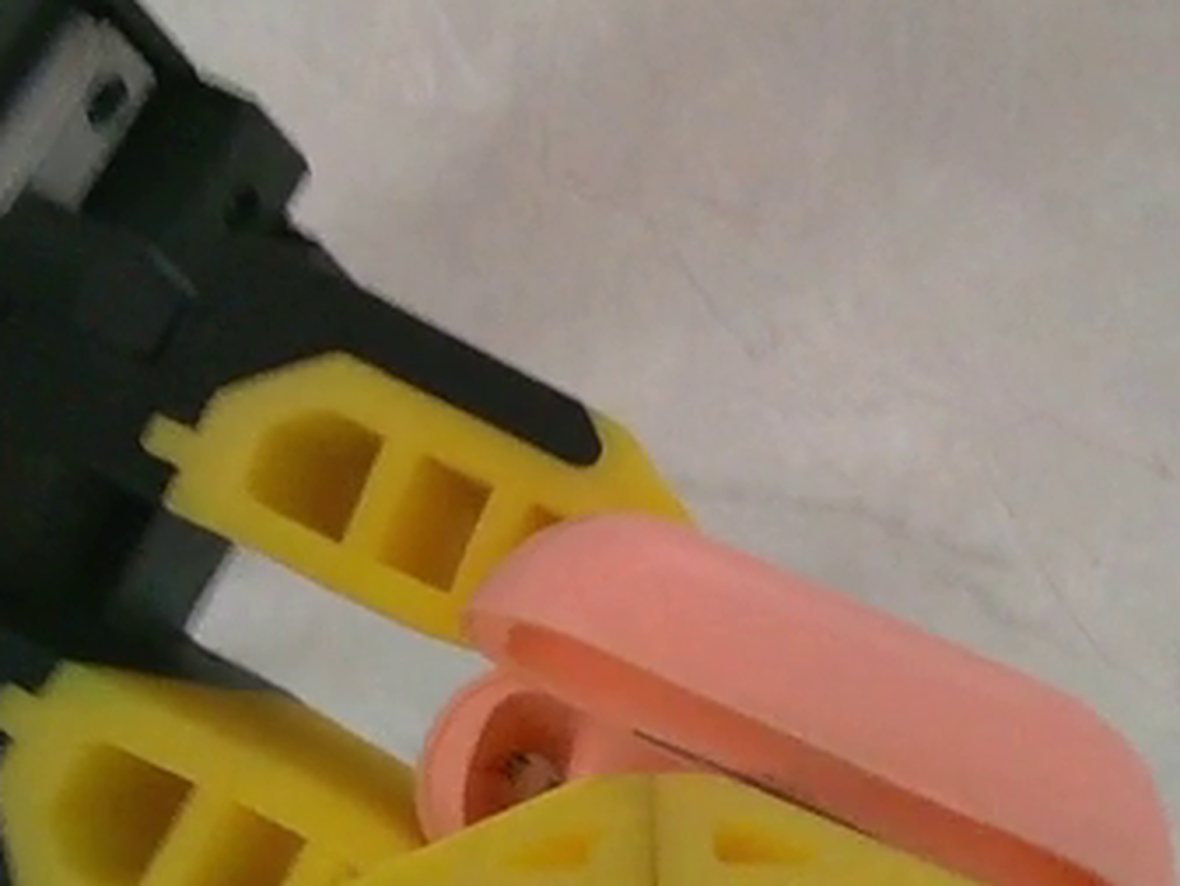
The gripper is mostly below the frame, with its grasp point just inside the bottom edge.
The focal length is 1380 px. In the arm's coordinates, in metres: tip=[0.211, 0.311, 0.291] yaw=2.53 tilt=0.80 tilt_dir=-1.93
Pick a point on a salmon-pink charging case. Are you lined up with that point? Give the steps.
Salmon-pink charging case: pixel (642, 642)
Going straight down, the gripper lands at: (932, 791)
Gap right in the image ~ -0.003 m
Gap up in the image ~ 0.015 m
Image right, in the arm's axes = (cos(yaw), sin(yaw)) = (cos(2.53), sin(2.53)) = (-0.819, 0.574)
Image up, in the arm's axes = (-sin(yaw), cos(yaw)) = (-0.574, -0.819)
Move = gap right * image right + gap up * image up = -0.003 * (-0.819, 0.574) + 0.015 * (-0.574, -0.819) = (-0.006, -0.014) m
Goal = tip + move = (0.211, 0.311) + (-0.006, -0.014) = (0.205, 0.297) m
Distance to move = sqrt((-0.006)**2 + (-0.014)**2) = 0.015 m
Lined up (within 0.02 m)? 0.015 < 0.02, so yes
